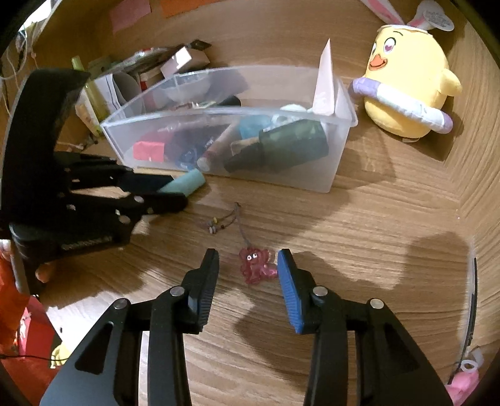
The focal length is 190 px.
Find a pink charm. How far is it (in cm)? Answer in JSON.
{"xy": [256, 268], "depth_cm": 12.7}
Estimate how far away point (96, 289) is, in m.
0.126
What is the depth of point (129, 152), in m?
0.200
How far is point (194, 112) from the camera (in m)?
0.131
